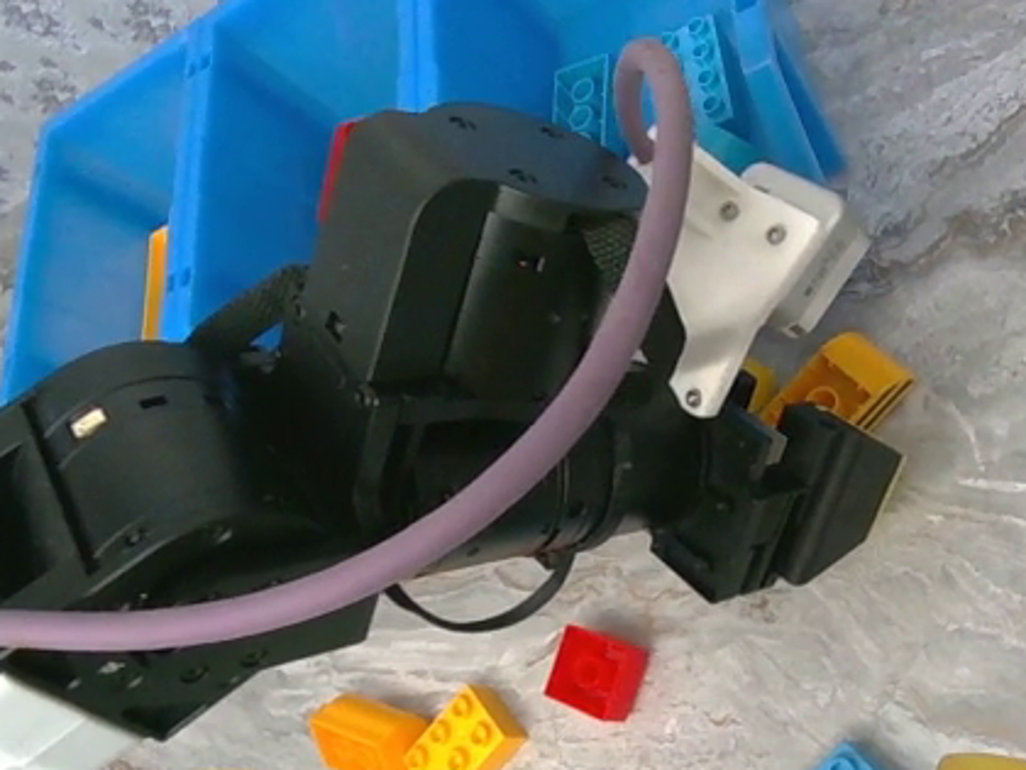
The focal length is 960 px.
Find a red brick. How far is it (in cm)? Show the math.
Location: (597, 668)
Opposite edges: (556, 660), (641, 689)
Size in pixels = √((641 - 556)² + (689 - 660)²) = 90 px
Actual size ≈ 3.8 cm
Depth = focal length · actual size / size in pixels = 960 · 3.8 / 90 = 40.5 cm
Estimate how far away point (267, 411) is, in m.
0.251
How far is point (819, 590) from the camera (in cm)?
37.4
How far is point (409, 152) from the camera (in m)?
0.199
